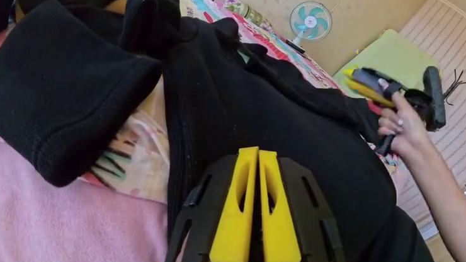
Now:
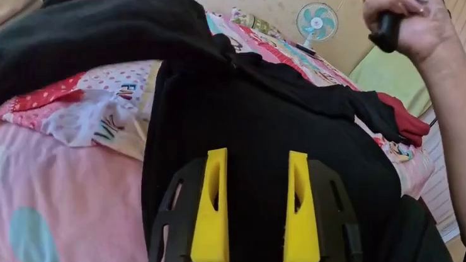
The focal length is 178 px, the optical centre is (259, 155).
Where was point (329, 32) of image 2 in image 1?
[321, 32]
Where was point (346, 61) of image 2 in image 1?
[330, 62]
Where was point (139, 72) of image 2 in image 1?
hidden
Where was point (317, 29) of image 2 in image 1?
[310, 28]
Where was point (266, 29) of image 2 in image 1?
[259, 21]
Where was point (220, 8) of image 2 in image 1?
out of view
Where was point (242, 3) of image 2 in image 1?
out of view
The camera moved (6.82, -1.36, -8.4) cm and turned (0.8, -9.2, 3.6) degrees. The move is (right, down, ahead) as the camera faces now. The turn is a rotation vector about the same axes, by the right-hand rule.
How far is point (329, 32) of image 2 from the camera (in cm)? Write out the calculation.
Match in image 1: (321, 32)
Lens distortion: too large to triangulate
Depth by eye ≈ 143.3 cm
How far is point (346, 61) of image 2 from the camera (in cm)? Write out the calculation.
Match in image 1: (330, 62)
Lens distortion: too large to triangulate
Depth by eye ≈ 215.8 cm
